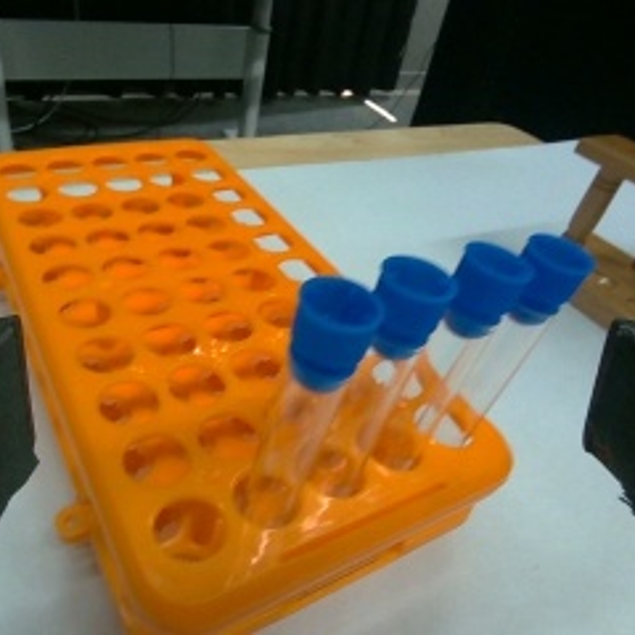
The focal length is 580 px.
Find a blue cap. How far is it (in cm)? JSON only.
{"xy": [337, 318], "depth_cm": 11.2}
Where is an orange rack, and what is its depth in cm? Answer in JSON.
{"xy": [149, 271], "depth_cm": 22.6}
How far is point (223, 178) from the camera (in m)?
0.303
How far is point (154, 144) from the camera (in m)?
0.316
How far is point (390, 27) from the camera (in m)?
2.364
